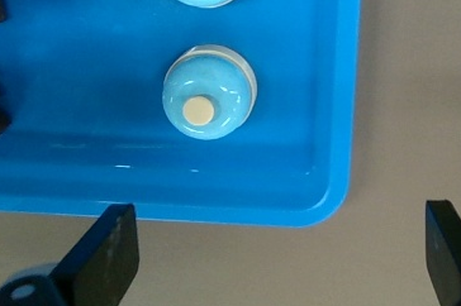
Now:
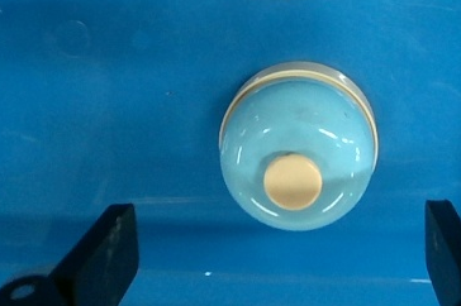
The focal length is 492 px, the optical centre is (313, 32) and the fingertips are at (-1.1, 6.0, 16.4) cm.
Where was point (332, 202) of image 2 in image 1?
[224, 122]
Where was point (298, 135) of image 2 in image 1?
[202, 85]
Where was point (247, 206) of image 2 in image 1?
[177, 126]
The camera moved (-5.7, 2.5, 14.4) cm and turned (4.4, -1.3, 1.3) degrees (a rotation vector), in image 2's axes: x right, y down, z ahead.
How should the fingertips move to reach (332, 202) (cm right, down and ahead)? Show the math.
Same point in image 1: (224, 122)
Lens distortion: small
Corrected for the turn = (224, 122) rotated by (-4.4, 1.3, -1.3) degrees = (237, 163)
Disparity in x = 237 - 332 = -95 px
Pixels from centre = 237 - 313 = -76 px
Depth = (focal length * move right - pixels from centre * move ahead) / disparity = (492 * (-5.7) - (-76) * 14.4) / (-95) = (-2804.4 - (-1094.4)) / (-95) = -1710 / (-95) = 18.0 cm
Right of the camera = (x - centre x) * depth / focal length = (332 - 313) * 18.0 / 492 = 0.7 cm
Down from the camera = (y - centre y) * depth / focal length = (202 - 32) * 18.0 / 492 = 6.2 cm
From the fingertips = (right, down, depth) - fingertips = (0.7, 6.2, 18.0) - (-1.1, 6.0, 16.4) = (1.8, 0.2, 1.6) cm
Would closing now pinch that exact spot? no
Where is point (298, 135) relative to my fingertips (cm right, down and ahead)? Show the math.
Same point in image 1: (202, 85)
Lens distortion: small
Corrected for the turn = (202, 85) rotated by (-4.4, 1.3, -1.3) degrees = (214, 126)
Disparity in x = 214 - 298 = -84 px
Pixels from centre = 214 - 313 = -99 px
Depth = (focal length * move right - pixels from centre * move ahead) / disparity = (492 * (-5.7) - (-99) * 14.4) / (-84) = (-2804.4 - (-1425.6)) / (-84) = -1378.8 / (-84) = 16.4 cm
Right of the camera = (x - centre x) * depth / focal length = (298 - 313) * 16.4 / 492 = -0.5 cm
Down from the camera = (y - centre y) * depth / focal length = (135 - 32) * 16.4 / 492 = 3.4 cm
From the fingertips = (right, down, depth) - fingertips = (-0.5, 3.4, 16.4) - (-1.1, 6.0, 16.4) = (0.6, -2.6, 0.0) cm
Would closing now pinch that exact spot? no
